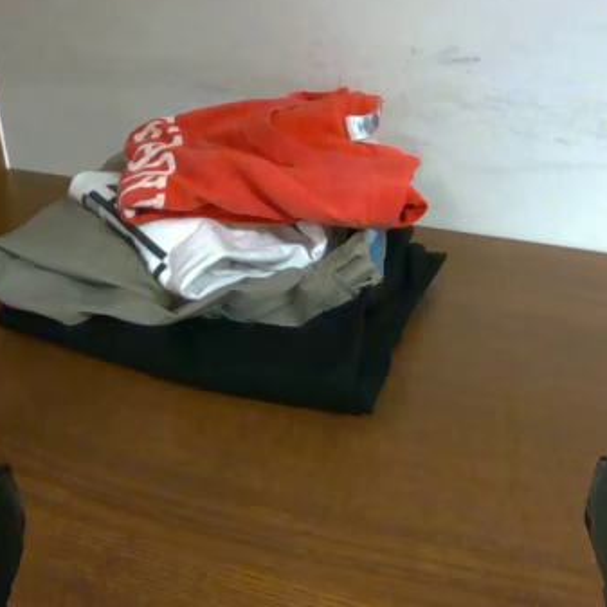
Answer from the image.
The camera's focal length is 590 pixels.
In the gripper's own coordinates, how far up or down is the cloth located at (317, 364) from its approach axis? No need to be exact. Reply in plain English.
In the gripper's frame, the vertical correction needed to align with the cloth located at (317, 364) is 13 centimeters down.

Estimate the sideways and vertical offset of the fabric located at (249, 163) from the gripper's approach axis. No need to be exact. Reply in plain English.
To center the fabric located at (249, 163) on the tool axis, the gripper moves 4 centimeters to the left and 3 centimeters down.

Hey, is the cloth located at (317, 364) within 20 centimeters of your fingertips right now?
No.

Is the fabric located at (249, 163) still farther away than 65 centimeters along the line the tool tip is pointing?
No.

